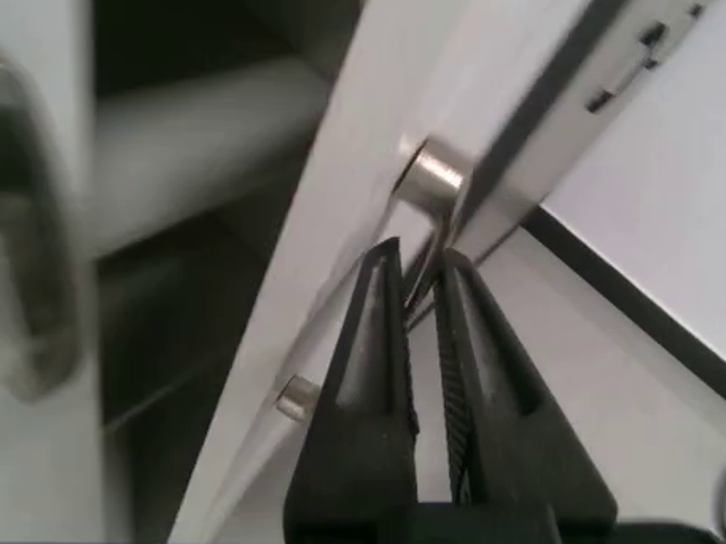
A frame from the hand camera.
**Quick one: depth of point (722,263)?
A: 693 millimetres B: 1047 millimetres**
B

**What's the distance from my viewpoint to point (527,280)?
A: 1164 millimetres B: 2346 millimetres**
A

**Looking at this photo, what's the depth of point (621,158)?
A: 3926 millimetres B: 1048 millimetres C: 1628 millimetres D: 2528 millimetres**
B

**Say the depth of point (551,218).
A: 1197 millimetres B: 2599 millimetres**
A

